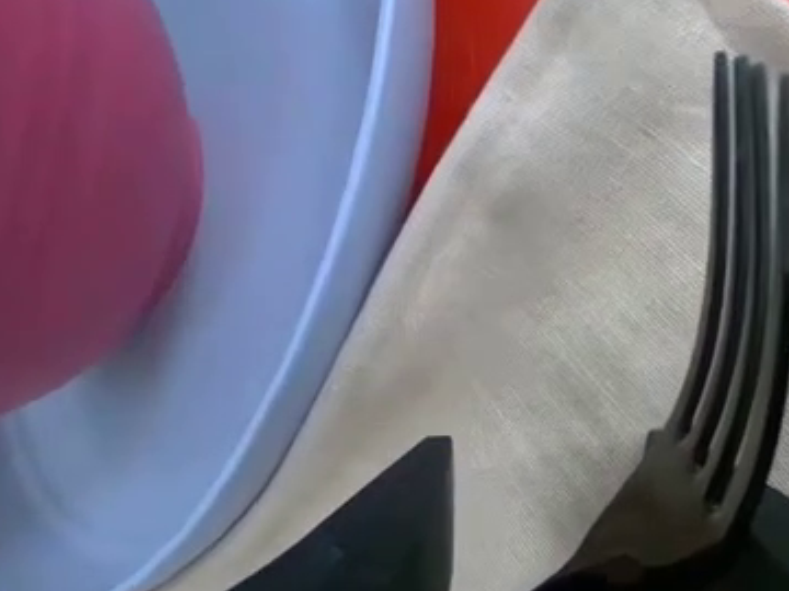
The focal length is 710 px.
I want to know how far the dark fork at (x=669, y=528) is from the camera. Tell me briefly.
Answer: I'd estimate 9.0 centimetres.
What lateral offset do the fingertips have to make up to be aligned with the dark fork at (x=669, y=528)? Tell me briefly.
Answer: It comes to 1.4 centimetres right.
